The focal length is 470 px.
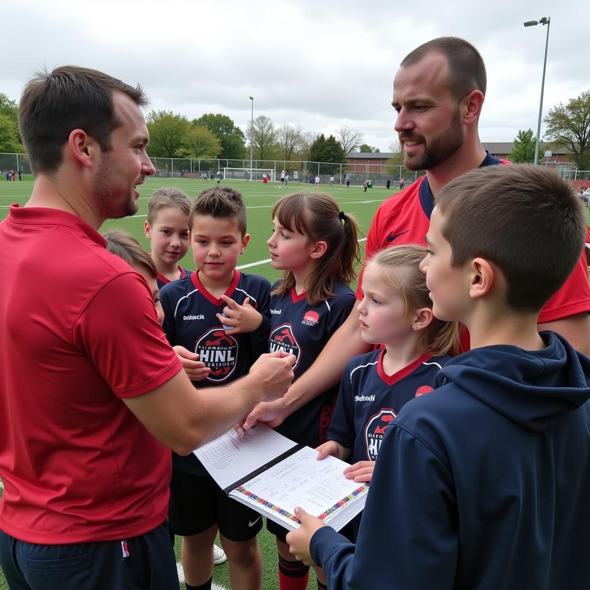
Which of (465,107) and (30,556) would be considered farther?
(465,107)

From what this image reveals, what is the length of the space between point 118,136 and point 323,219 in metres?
1.38

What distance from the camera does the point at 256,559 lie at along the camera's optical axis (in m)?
2.49

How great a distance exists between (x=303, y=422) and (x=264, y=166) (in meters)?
58.8

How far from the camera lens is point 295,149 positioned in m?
78.3

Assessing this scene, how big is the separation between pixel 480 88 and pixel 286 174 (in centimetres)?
4868

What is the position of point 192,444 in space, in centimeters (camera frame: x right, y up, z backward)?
(-33, -48, -151)

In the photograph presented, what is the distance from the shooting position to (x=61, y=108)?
1.50 m

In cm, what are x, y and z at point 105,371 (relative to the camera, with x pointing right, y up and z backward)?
(-55, -22, -137)

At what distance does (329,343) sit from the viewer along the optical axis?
2.43m

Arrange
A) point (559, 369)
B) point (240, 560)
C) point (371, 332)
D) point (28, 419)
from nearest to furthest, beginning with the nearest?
point (559, 369)
point (28, 419)
point (371, 332)
point (240, 560)

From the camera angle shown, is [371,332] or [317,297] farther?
[317,297]

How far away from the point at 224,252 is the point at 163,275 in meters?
0.93

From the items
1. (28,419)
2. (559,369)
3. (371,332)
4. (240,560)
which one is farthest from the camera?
(240,560)

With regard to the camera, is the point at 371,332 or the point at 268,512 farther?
the point at 371,332

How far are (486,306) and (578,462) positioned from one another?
16.8 inches

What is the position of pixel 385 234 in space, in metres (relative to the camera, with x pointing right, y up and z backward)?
(0.49, 0.33, -2.56)

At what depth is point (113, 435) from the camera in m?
1.50

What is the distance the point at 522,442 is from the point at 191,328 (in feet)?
6.43

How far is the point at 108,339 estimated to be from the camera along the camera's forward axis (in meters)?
1.32

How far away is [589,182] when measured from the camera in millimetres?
41188

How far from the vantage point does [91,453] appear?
147 cm

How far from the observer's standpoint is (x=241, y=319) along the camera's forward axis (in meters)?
2.55
